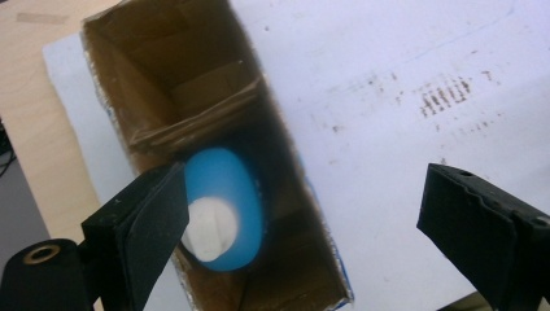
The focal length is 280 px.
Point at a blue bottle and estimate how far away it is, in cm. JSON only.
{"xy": [223, 231], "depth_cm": 15.2}
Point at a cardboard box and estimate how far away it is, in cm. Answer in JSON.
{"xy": [186, 97], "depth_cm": 34.9}
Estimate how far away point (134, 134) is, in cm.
19.8
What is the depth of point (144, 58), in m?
0.264
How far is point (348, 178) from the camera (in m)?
0.352
